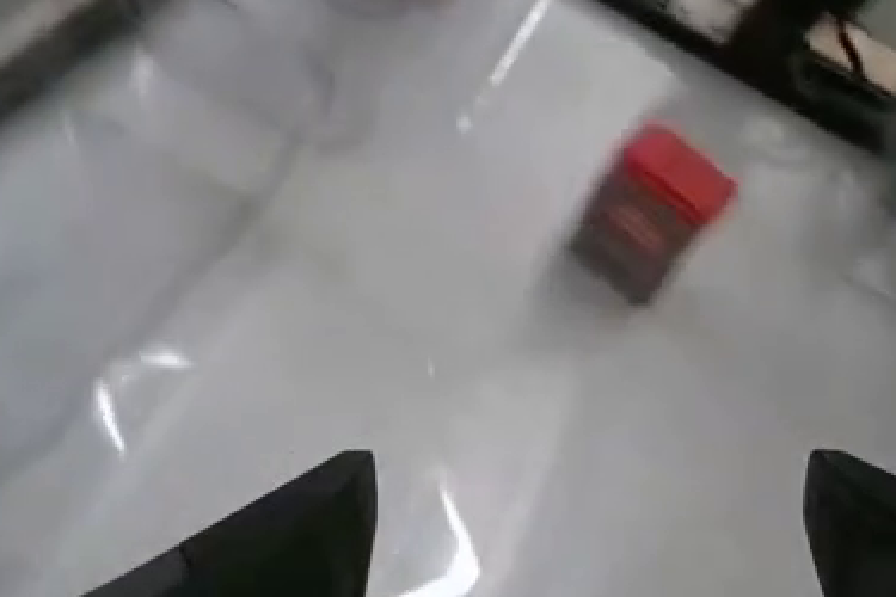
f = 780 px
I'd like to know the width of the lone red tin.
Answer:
6cm
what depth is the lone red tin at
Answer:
42cm
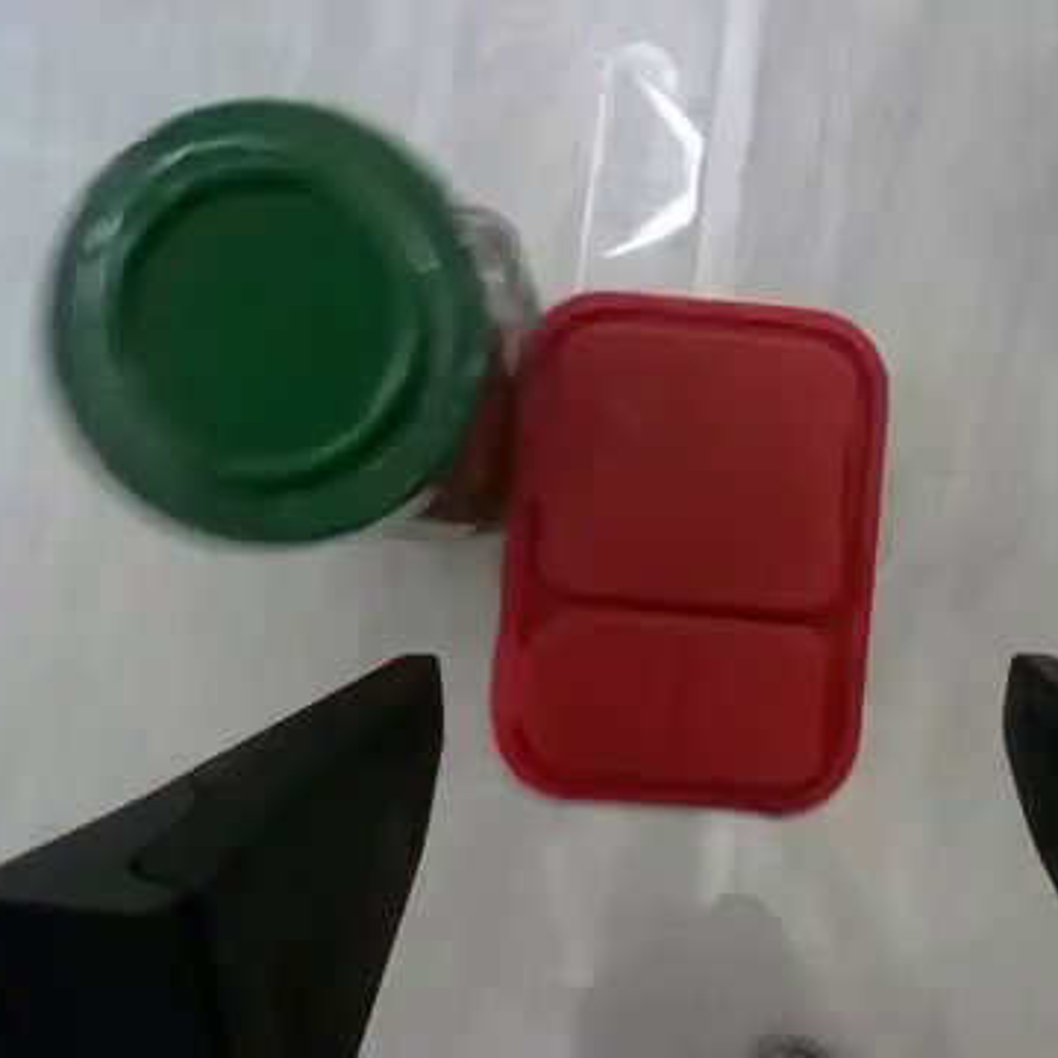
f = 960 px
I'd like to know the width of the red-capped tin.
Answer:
5cm
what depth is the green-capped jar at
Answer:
9cm
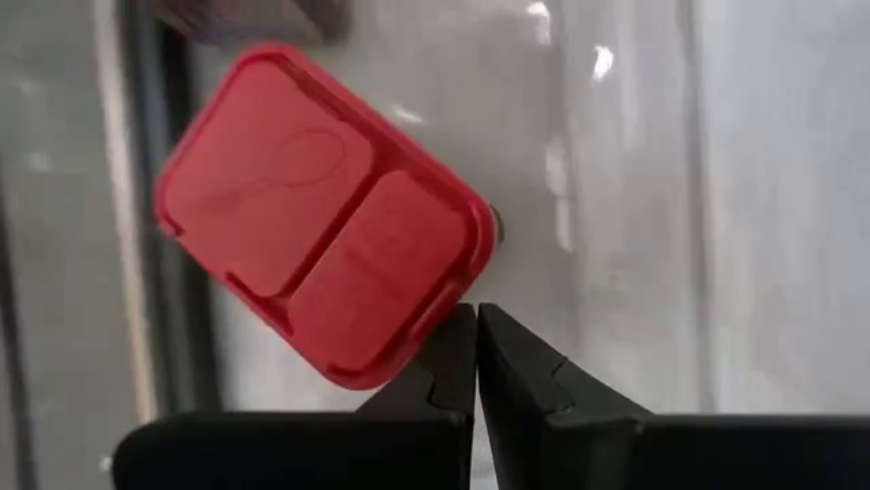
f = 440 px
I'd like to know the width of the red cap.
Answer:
5cm
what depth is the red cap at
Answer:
9cm
